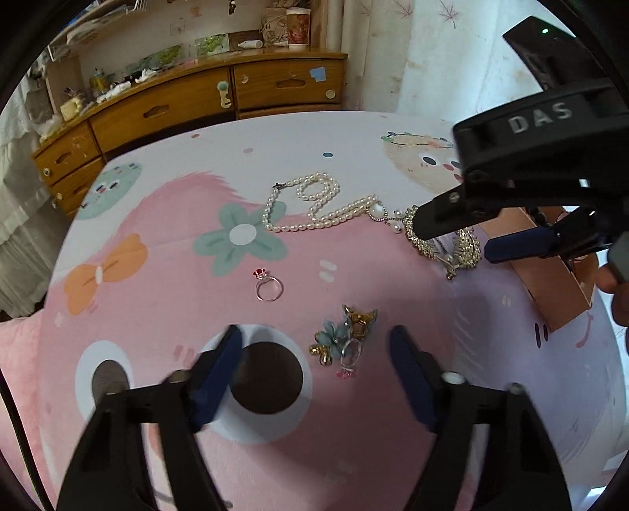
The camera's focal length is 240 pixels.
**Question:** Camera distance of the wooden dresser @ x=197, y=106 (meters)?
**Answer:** That's 0.538 metres.

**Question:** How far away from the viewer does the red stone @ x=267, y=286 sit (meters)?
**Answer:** Depth: 0.151 metres.

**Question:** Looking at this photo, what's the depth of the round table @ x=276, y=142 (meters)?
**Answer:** 0.259 metres from the camera.

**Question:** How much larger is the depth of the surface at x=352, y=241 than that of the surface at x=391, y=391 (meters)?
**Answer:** Just about 0.058 metres.

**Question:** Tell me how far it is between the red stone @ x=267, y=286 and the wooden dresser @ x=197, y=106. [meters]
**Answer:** Close to 0.695 metres.

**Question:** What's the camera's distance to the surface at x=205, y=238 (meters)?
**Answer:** 0.172 metres or so.

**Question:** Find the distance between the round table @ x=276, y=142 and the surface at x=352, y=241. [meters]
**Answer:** It's about 0.171 metres.

